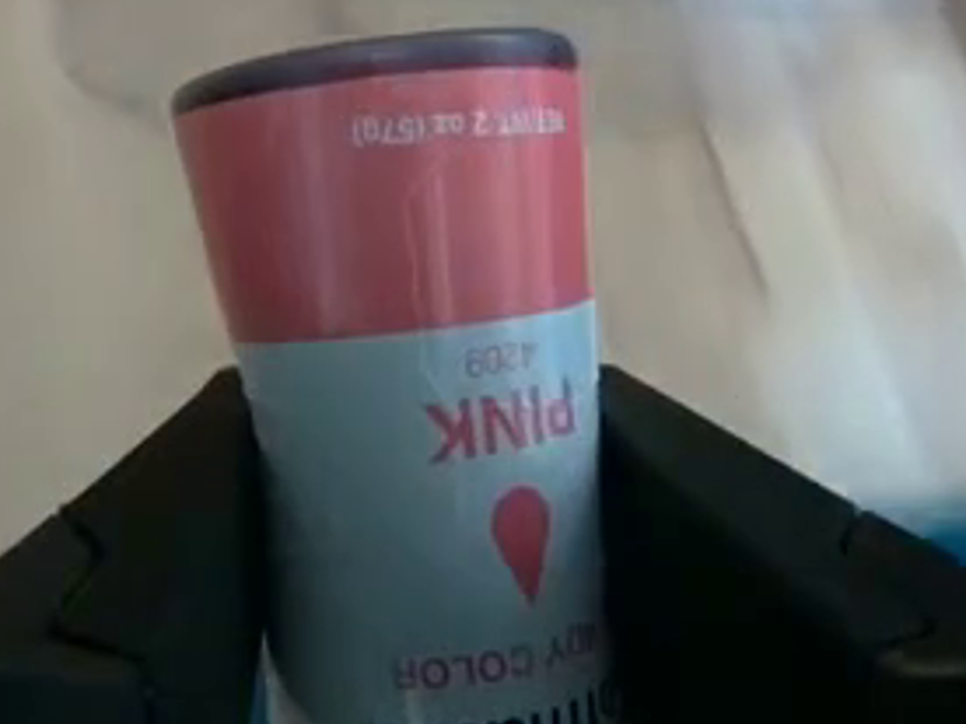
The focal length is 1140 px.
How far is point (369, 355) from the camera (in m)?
0.08
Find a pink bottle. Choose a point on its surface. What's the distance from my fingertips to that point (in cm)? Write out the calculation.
Where the fingertips would meet: pixel (449, 431), depth ≈ 10.9 cm
Pink bottle: pixel (386, 152), depth ≈ 8.1 cm
Ahead = object depth - fingertip depth = 8.1 - 10.9 = -2.8 cm
Right of the fingertips ≈ -0.7 cm
Down from the fingertips ≈ -2.5 cm
Total distance = √(ahead² + right² + down²) = √((-2.8)² + (-0.7)² + (-2.5)²) = 3.8 cm
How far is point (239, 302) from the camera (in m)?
0.09
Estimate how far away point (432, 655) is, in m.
0.08
